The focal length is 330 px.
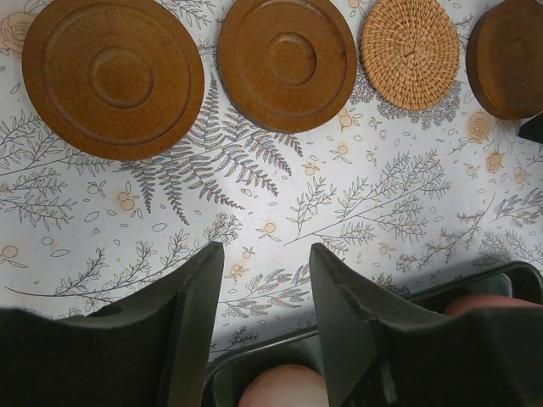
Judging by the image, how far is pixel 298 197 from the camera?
10.47 inches

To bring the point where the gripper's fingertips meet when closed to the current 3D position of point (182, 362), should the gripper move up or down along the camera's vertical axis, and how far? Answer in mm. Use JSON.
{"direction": "down", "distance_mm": 22}

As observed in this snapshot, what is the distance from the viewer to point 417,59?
0.280 meters

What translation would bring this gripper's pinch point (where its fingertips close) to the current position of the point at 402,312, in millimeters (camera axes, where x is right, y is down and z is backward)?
(32, 5, 76)

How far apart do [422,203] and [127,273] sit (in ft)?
0.831

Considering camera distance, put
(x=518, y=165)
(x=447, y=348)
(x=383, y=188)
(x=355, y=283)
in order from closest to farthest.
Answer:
(x=447, y=348) → (x=355, y=283) → (x=383, y=188) → (x=518, y=165)

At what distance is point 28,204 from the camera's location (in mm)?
214

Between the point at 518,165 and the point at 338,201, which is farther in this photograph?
the point at 518,165

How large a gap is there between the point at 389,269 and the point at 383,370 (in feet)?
0.831

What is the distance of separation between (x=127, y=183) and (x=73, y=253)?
6.0 cm

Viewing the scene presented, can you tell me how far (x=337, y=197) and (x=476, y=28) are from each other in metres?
0.204

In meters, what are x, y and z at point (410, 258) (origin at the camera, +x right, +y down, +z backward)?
(0.125, 0.046, -0.301)

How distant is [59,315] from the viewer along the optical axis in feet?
0.736

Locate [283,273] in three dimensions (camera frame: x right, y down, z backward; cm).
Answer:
(0.8, 5.3, -26.8)

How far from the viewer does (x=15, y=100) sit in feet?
0.683

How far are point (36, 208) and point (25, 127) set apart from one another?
0.052 metres

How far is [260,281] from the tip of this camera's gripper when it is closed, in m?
0.121

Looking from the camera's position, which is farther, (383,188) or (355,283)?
(383,188)

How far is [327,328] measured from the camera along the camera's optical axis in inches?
4.31

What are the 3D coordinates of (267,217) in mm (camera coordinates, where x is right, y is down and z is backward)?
(-5, 7, -260)

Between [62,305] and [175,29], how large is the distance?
0.204 m

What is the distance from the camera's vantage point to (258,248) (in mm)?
260

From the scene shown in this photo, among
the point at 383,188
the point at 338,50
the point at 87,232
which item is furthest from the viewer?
the point at 383,188

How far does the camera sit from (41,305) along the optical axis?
221 mm

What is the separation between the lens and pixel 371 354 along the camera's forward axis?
0.062 metres

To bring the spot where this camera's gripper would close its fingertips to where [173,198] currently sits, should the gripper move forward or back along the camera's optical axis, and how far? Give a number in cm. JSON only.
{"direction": "forward", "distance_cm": 9.0}

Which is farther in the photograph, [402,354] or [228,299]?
[228,299]
